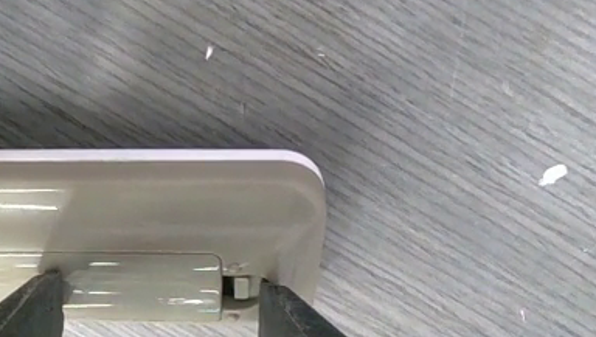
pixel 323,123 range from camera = 158 mm.
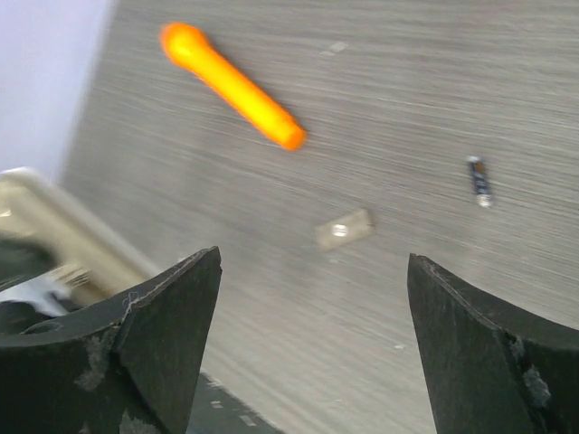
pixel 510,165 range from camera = 292 mm.
